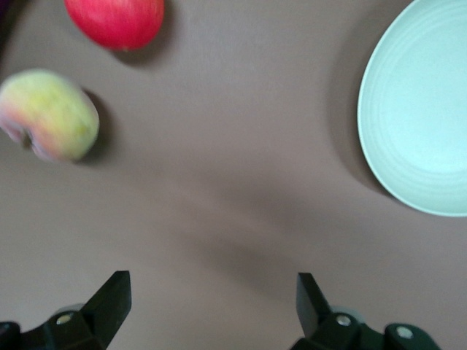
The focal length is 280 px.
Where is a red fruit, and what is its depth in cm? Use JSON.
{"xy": [119, 25], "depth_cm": 22.5}
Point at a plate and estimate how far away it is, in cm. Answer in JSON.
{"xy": [412, 98], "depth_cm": 28.3}
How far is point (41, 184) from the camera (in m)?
0.311
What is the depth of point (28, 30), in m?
0.276
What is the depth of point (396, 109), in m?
0.285
